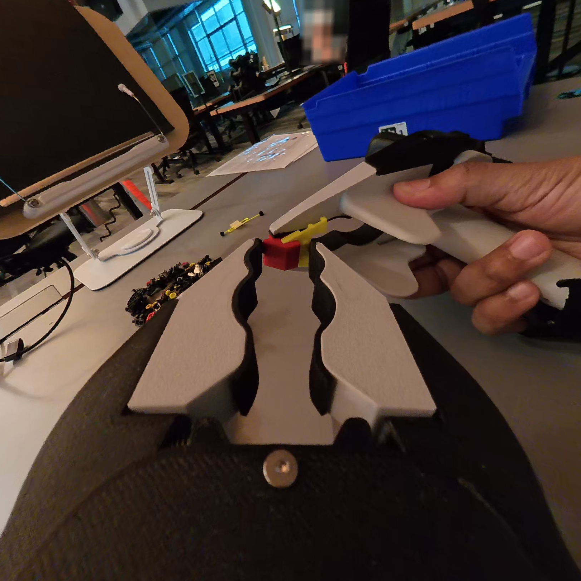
- Can you tell how far the grey table seen at (500, 393) is from the camera?
- 16.0 cm
- Determine whether pixel (382, 338) or the white stand seen at (93, 176) is closer to the camera.
- pixel (382, 338)
- Pixel (529, 404) or the blue bin seen at (426, 95), which one's closer?
- pixel (529, 404)
